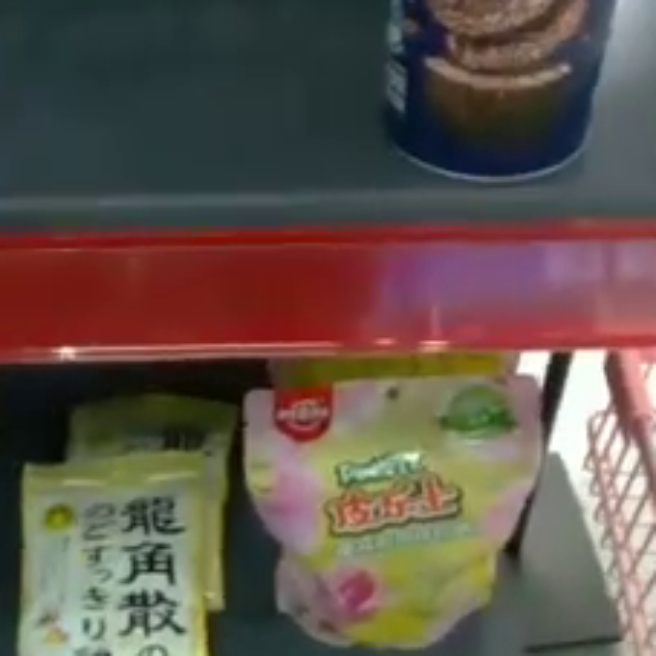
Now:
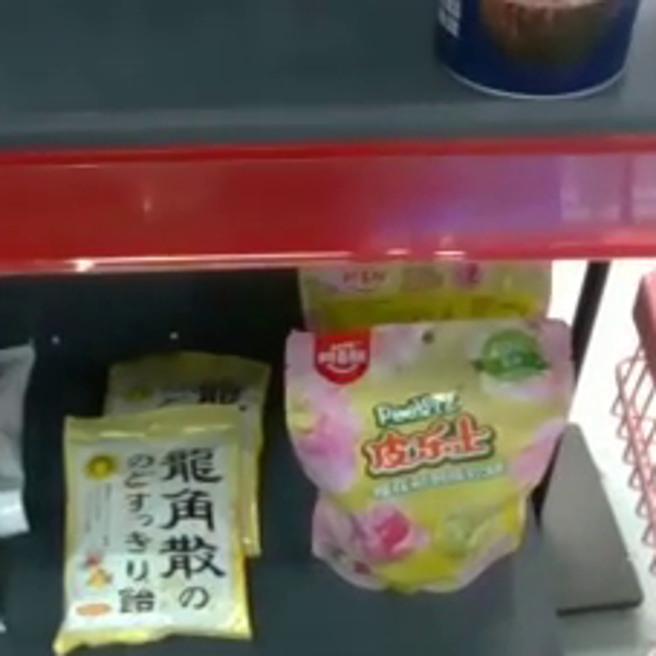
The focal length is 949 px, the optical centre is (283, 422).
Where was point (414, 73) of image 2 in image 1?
[362, 151]
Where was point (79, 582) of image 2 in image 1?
[34, 641]
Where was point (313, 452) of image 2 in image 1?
[274, 510]
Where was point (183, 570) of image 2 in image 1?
[142, 628]
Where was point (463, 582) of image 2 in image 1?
[432, 639]
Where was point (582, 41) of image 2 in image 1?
[536, 122]
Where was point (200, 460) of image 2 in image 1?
[162, 511]
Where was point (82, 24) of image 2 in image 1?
[12, 89]
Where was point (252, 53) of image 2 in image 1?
[190, 125]
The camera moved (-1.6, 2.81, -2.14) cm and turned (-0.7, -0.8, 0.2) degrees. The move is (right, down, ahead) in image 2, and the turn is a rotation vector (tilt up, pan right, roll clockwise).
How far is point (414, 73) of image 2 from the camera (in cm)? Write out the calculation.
In image 1: (362, 151)
Lens distortion: small
With the camera's turn undone = (362, 151) rotated by (0.7, 0.8, -0.2) degrees = (375, 138)
Disparity in y = 138 - 73 = 65 px
Pixels from centre = 138 - 422 = -284 px
Depth = (focal length * move down - pixels from centre * move ahead) / disparity = (949 * 2.81 - (-284) * (-2.14)) / 65 = (2666.69 - 607.76) / 65 = 2058.93 / 65 = 31.7 cm
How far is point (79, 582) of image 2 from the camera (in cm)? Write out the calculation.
In image 1: (34, 641)
Lens distortion: small
With the camera's turn undone = (34, 641) rotated by (0.7, 0.8, -0.2) degrees = (50, 629)
Disparity in y = 629 - 582 = 47 px
Pixels from centre = 629 - 422 = 207 px
Depth = (focal length * move down - pixels from centre * move ahead) / disparity = (949 * 2.81 - 207 * (-2.14)) / 47 = (2666.69 - (-442.98)) / 47 = 3109.67 / 47 = 66.2 cm
